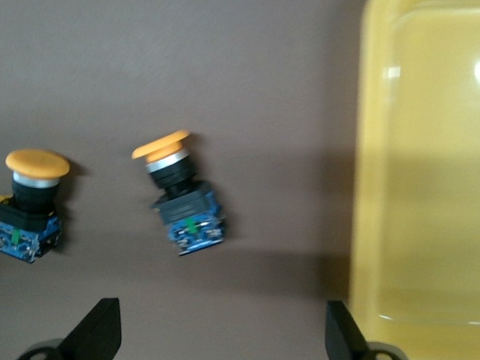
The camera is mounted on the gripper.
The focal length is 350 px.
Question: how far left or right do the fingers have to go to be in line with the yellow tray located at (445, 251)
Round it.
Answer: 15 cm right.

Question: how far the yellow-orange cap located at (32, 163) from gripper fingers
Round it.
Answer: 17 cm.

